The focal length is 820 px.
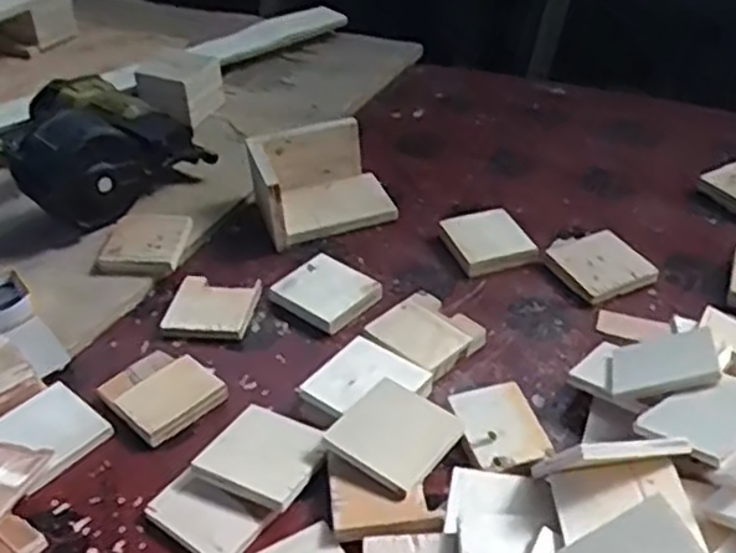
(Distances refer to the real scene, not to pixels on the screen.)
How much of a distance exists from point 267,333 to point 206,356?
65 millimetres

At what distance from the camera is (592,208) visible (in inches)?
39.21

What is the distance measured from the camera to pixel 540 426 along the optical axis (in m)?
0.70

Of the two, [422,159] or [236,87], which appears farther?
[236,87]

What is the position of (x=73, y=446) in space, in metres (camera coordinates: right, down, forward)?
(-0.251, 0.145, 0.702)

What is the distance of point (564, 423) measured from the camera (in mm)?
736

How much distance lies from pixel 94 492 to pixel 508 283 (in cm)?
46.0

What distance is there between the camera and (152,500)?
0.66m

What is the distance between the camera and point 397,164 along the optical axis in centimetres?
107.8

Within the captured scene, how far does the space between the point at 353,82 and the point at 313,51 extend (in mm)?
80

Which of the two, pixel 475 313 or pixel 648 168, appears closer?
pixel 475 313

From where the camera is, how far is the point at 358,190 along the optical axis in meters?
1.00

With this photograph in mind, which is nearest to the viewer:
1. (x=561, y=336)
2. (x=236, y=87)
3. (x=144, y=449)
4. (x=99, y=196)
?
(x=144, y=449)

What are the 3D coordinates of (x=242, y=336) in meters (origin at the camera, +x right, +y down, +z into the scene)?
(-0.128, 0.061, 0.833)

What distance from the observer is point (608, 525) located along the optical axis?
1.811 ft

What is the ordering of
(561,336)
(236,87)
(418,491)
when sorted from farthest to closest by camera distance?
(236,87) → (561,336) → (418,491)

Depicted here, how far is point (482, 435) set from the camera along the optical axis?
27.43 inches

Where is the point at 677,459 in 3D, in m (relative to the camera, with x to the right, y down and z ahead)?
(0.229, 0.135, 0.600)

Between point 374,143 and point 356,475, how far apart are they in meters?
0.55

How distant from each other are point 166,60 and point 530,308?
0.59m

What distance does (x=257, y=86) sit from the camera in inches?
49.10

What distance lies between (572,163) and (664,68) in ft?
4.47

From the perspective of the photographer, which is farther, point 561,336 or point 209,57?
point 209,57
